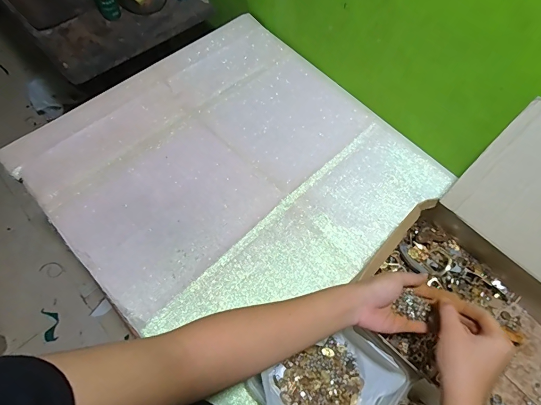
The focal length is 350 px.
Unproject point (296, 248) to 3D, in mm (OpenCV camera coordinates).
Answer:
(45, 79, 598)

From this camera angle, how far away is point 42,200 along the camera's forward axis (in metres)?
0.63

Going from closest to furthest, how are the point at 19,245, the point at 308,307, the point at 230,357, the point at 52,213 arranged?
the point at 230,357, the point at 308,307, the point at 52,213, the point at 19,245

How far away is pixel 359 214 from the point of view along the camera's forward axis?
63.2 cm

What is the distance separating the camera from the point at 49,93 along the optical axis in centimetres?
164.0

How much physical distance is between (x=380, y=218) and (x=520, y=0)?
370 mm

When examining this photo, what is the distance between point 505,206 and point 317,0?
50.8 centimetres

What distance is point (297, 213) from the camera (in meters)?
0.63

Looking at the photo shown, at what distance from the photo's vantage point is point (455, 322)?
36.6 centimetres

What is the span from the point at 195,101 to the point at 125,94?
0.15m

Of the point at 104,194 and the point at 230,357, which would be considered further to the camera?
the point at 104,194

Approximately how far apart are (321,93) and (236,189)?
0.966 ft

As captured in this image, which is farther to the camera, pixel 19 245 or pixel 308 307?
pixel 19 245

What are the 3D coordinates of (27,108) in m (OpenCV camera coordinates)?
(-1.157, -0.454, 1.675)

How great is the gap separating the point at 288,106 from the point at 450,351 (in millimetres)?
537

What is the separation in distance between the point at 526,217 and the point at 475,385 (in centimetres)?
27.1

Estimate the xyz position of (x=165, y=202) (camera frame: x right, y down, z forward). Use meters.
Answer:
(-0.187, -0.001, 0.631)

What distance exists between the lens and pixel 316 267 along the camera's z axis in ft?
1.92

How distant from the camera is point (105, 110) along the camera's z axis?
70.5cm

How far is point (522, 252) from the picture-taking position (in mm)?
488

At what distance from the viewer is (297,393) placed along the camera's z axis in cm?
49.7

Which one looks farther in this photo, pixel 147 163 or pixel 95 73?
pixel 95 73

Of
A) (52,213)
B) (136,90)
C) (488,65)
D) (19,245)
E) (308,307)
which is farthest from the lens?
(19,245)
